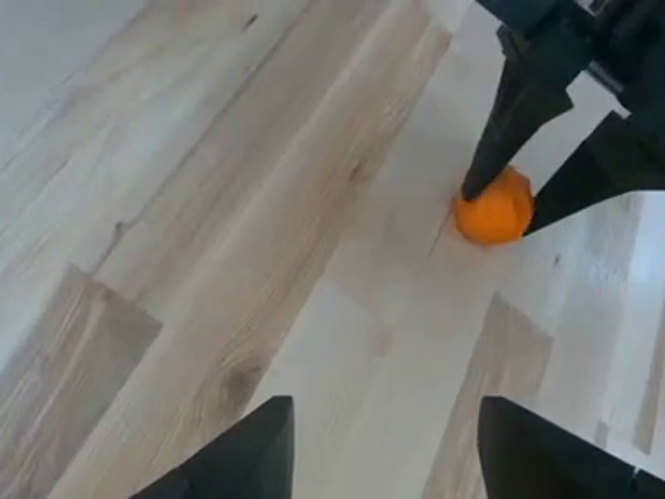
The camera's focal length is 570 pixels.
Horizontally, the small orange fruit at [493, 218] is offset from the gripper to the right.
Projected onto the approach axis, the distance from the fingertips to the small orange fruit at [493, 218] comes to 0.198 metres.
